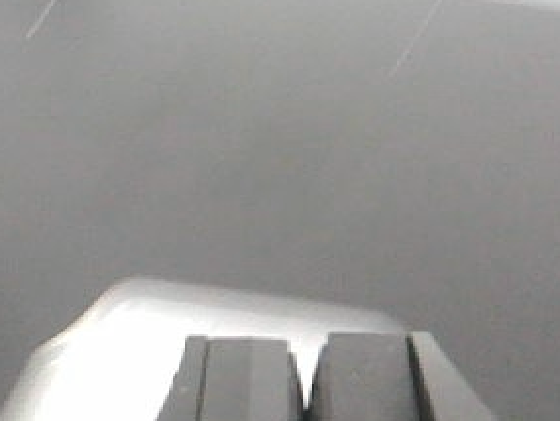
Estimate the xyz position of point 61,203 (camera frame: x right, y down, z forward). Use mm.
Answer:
(-122, -4, 548)

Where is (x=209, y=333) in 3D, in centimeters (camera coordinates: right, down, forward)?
(-3.4, 5.8, 46.7)

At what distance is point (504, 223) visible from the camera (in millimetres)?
566

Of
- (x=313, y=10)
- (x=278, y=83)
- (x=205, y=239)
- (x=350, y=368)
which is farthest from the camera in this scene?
(x=313, y=10)

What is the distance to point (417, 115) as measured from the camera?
0.65m

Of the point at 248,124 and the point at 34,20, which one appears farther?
the point at 34,20

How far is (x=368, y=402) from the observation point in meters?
0.10

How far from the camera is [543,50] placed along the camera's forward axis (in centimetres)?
73.8

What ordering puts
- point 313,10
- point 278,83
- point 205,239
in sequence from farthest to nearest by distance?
point 313,10, point 278,83, point 205,239

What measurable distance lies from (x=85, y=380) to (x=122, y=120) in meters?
0.21

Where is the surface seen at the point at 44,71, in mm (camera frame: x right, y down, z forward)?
(-158, -93, 654)

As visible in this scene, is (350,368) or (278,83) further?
(278,83)

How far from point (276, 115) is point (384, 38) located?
5.72 inches

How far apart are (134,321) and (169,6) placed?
0.34 meters

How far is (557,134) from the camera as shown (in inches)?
25.37

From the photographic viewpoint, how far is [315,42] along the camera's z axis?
0.72 meters

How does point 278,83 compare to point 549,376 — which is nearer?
point 549,376

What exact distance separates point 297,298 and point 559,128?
0.25 meters

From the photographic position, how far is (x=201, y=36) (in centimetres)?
71.1

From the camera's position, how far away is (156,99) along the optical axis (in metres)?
0.64

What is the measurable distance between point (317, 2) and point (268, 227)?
284 mm

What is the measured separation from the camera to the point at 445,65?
2.320 ft

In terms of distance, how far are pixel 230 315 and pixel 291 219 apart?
0.08m
